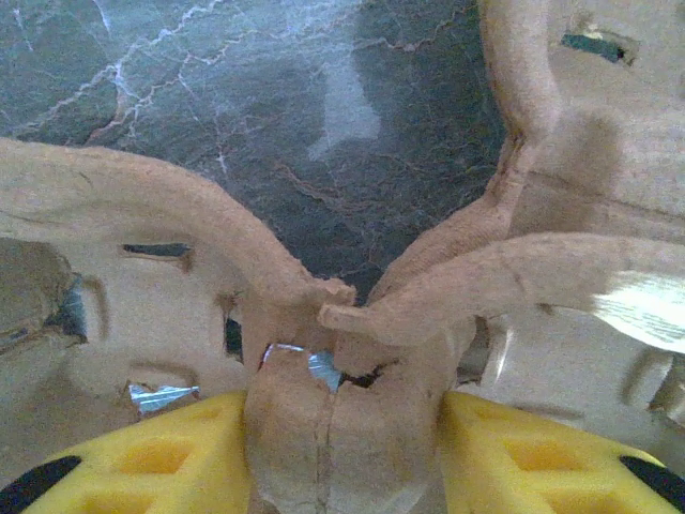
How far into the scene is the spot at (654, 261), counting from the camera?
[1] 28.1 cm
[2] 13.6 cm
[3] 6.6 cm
[3] 6.6 cm

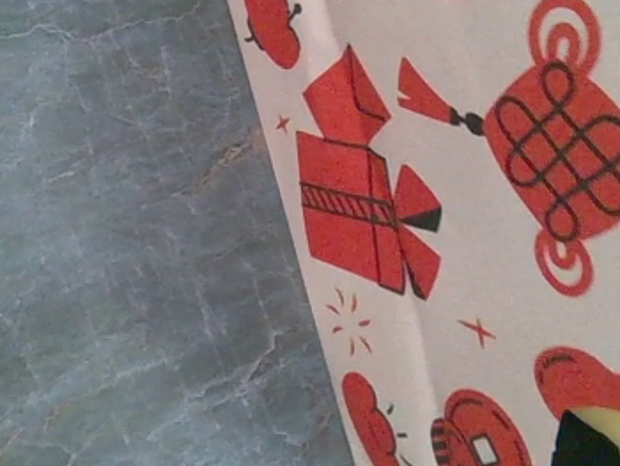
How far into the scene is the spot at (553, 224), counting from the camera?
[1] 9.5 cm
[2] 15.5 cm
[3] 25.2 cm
[2] 15.5 cm

